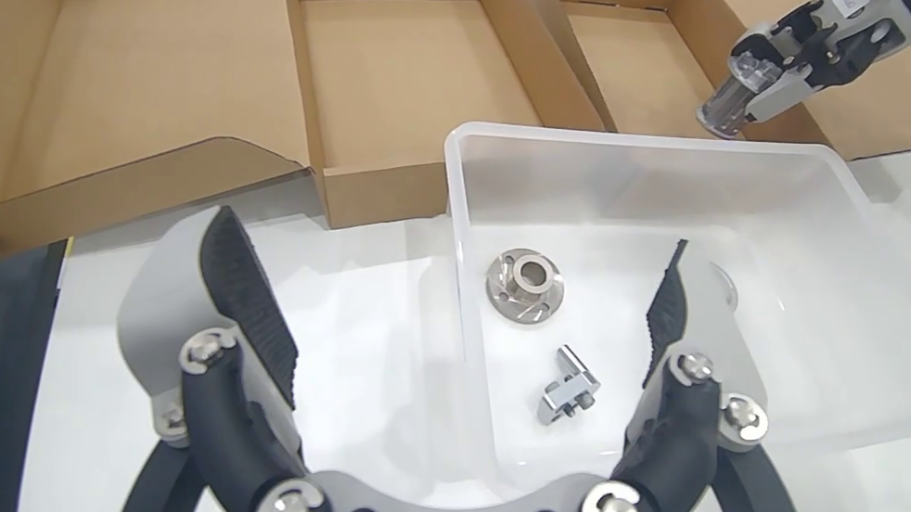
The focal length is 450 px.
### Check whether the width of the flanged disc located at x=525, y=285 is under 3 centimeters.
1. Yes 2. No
2. No

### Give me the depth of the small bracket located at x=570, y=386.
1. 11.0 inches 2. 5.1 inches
1. 11.0 inches

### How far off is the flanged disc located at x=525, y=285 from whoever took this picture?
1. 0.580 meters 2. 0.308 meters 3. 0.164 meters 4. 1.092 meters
2. 0.308 meters

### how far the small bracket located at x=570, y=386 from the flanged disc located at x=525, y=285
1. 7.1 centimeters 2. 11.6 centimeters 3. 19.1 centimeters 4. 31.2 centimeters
1. 7.1 centimeters

